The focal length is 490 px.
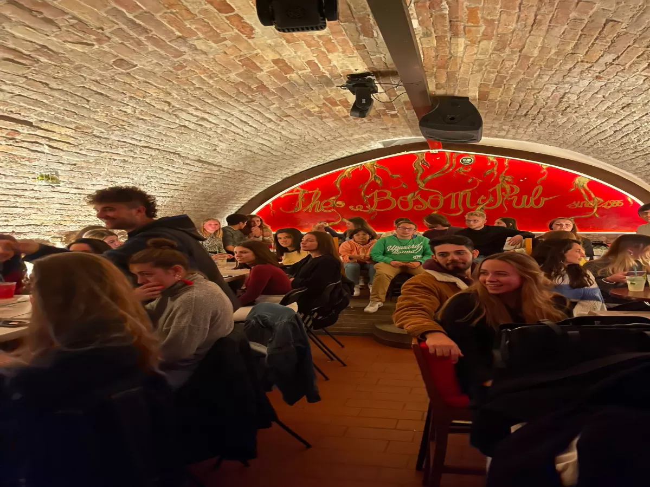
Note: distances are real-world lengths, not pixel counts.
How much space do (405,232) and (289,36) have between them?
9.09 ft

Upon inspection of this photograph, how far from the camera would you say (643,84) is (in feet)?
13.3

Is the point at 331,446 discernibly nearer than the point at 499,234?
Yes

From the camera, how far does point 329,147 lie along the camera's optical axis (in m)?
8.28

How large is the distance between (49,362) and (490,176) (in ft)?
28.3

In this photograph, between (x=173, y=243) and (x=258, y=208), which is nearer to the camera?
(x=173, y=243)

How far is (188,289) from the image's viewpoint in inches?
85.8

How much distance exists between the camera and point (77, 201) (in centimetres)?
570

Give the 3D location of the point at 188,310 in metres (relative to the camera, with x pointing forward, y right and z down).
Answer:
(2.10, -0.58, 0.29)

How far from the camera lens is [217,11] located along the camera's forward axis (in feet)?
10.8

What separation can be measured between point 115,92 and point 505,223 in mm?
5959

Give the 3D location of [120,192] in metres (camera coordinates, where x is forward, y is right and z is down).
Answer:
(2.90, -1.21, -0.30)

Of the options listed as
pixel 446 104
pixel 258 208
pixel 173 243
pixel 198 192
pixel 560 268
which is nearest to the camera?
pixel 173 243

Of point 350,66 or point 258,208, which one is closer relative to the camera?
point 350,66

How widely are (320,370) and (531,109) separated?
12.8 ft

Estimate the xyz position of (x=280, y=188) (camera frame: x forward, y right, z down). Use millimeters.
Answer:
(9868, -902, -1107)

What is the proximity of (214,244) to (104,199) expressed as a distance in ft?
12.9

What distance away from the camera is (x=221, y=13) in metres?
3.34

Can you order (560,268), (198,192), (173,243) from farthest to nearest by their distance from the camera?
(198,192) → (560,268) → (173,243)

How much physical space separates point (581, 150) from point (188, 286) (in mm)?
6805

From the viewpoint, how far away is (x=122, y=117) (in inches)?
182

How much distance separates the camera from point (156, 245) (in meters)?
2.51

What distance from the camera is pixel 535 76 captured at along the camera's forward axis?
14.7ft
